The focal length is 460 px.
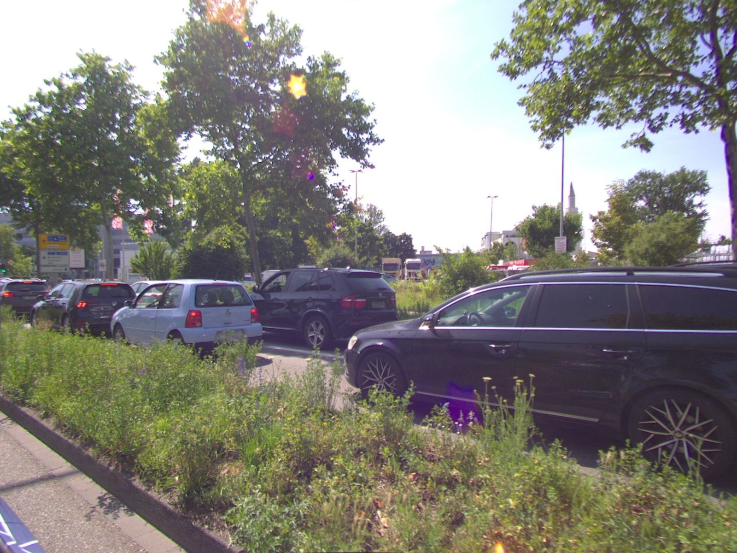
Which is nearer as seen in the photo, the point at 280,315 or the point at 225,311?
the point at 225,311

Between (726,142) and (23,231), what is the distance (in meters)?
44.3

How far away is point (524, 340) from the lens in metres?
3.95

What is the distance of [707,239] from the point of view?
15607 mm

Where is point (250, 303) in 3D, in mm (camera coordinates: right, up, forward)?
(-2211, -490, 8541)

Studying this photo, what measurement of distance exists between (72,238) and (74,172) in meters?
12.8

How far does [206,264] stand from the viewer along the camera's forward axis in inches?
1330

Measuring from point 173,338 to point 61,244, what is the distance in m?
34.8

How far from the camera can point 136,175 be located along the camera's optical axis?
27247 mm

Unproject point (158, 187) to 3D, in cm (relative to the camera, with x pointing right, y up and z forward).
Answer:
(-1198, 490, 2584)

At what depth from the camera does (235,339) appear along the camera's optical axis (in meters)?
7.98

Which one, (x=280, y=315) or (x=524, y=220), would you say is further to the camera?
(x=524, y=220)

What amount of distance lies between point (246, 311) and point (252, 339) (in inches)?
20.3

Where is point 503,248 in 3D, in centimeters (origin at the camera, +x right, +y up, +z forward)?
(1794, 365, 6167)

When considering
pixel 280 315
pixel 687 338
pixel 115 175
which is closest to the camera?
pixel 687 338

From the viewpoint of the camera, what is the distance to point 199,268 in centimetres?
3369

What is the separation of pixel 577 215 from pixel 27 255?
45.8 m

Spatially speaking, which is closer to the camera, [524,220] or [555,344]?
[555,344]

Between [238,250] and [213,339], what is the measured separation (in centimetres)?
2831

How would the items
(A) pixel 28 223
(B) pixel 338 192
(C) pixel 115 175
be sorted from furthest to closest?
(A) pixel 28 223, (C) pixel 115 175, (B) pixel 338 192

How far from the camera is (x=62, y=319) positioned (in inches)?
433

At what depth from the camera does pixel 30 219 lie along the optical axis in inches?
1455

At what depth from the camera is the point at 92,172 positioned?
25737 mm
